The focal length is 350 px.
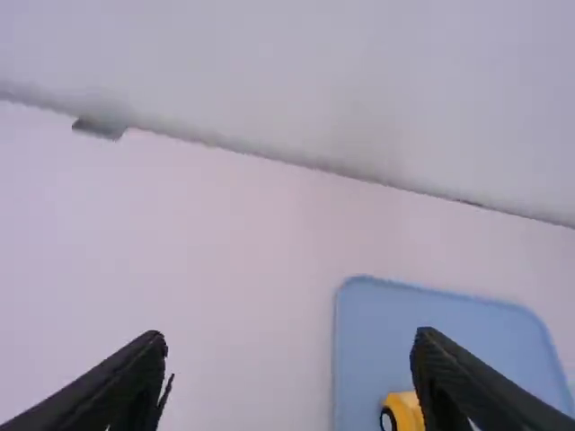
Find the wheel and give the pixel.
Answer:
(386, 420)

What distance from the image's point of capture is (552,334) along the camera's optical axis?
0.441m

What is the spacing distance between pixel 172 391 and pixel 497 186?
53.0 cm

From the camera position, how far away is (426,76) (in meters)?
0.422

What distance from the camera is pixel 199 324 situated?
1.181 ft

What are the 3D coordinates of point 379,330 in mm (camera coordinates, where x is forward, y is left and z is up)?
(393, -102, -124)

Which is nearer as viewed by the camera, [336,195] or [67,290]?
[67,290]

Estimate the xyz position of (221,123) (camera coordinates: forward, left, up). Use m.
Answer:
(0.509, 0.097, 0.139)

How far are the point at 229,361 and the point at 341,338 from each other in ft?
0.394

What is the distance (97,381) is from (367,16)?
0.417 meters

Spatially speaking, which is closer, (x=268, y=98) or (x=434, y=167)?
(x=268, y=98)

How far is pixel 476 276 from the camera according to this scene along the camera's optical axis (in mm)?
475

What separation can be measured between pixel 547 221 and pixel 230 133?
0.543 m

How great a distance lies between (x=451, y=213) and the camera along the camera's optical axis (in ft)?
1.768

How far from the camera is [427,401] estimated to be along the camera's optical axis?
8.5 cm

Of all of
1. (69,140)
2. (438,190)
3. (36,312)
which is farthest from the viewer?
(438,190)

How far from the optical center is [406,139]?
1.628ft

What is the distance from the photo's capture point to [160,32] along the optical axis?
16.35 inches

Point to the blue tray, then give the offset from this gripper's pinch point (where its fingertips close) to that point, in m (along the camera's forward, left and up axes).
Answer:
[395,323], offset (0.308, -0.122, -0.084)
